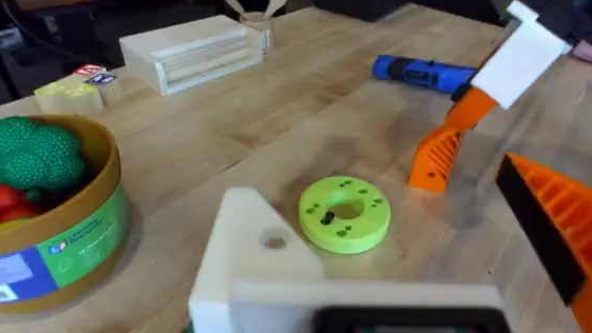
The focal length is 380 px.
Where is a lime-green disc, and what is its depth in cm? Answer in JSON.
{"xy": [345, 233], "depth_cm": 35.6}
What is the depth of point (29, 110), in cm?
51.5
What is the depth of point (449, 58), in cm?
73.9
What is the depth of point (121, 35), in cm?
283.9
